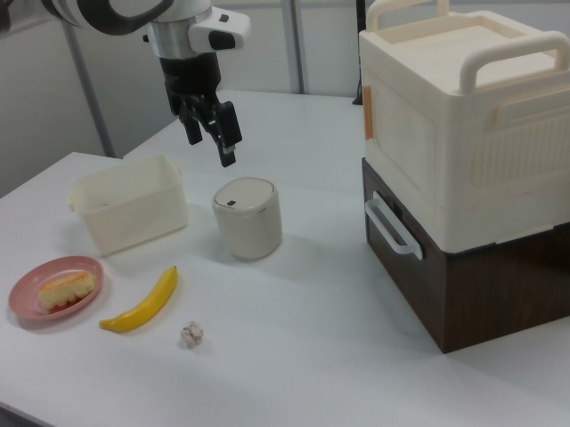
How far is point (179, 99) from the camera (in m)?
0.812
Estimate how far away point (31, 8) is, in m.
0.630
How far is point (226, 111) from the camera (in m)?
0.718
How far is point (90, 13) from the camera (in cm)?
57.0
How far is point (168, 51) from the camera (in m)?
0.676
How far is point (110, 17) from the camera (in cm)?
57.5
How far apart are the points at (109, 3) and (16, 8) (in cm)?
13.1
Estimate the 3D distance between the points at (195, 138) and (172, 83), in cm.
13.9
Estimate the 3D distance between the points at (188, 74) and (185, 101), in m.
0.067
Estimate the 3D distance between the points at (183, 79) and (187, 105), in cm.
6.4
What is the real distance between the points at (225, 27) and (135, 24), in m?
0.115
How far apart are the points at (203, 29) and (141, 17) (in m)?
0.090
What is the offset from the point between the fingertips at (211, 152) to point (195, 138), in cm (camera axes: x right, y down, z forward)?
-2.8, -2.5, 2.3
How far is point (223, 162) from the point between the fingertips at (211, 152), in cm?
5.2
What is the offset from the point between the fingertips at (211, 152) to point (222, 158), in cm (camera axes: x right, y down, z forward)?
2.2, 1.4, -4.6
